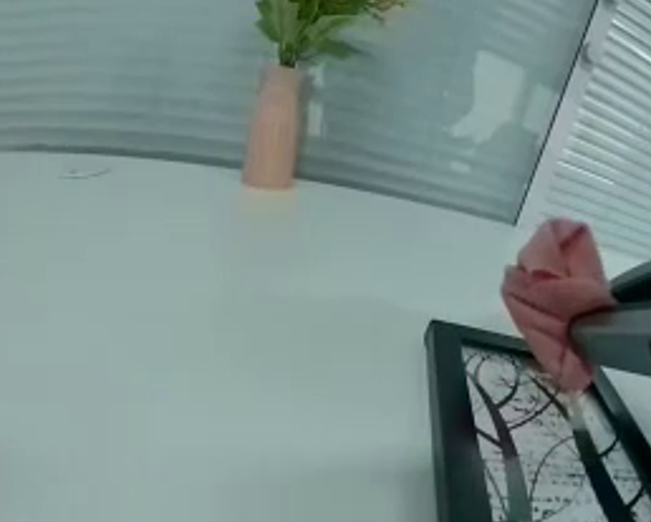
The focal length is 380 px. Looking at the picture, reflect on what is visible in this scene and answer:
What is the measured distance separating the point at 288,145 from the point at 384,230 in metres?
0.145

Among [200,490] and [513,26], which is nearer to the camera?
[200,490]

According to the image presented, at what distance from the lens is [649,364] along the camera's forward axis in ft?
0.383

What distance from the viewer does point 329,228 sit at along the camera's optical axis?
36.0 centimetres

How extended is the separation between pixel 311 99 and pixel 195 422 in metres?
0.436

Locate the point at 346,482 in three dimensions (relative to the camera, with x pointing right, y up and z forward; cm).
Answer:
(0.4, -8.0, 12.5)

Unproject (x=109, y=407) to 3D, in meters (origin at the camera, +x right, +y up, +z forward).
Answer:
(-0.088, -0.054, 0.146)

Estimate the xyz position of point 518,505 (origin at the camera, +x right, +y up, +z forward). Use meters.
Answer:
(0.064, -0.088, 0.106)

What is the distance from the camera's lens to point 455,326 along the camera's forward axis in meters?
0.207

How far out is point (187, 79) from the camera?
0.487 metres

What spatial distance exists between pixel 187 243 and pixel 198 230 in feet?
0.085

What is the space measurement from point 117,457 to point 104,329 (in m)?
0.079

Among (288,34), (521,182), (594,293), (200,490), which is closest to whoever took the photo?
(200,490)

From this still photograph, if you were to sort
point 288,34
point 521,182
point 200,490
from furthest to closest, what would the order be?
point 521,182, point 288,34, point 200,490

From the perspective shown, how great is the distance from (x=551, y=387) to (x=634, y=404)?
0.248ft

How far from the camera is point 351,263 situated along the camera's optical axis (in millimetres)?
296

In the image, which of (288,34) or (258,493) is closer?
(258,493)

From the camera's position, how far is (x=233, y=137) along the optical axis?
0.513 m

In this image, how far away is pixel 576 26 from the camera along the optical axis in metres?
0.418

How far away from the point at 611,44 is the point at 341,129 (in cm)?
40.3

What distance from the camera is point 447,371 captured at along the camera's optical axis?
0.169 m

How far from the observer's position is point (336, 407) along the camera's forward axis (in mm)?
160
